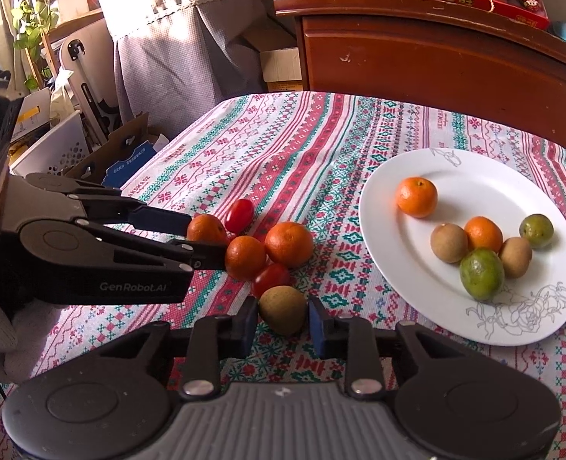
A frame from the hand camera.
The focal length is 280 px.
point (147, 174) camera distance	31.1 centimetres
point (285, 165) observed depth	28.1 centimetres
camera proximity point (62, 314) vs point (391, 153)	point (62, 314)
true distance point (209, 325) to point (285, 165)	21.7 centimetres
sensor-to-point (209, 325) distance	8.8 centimetres
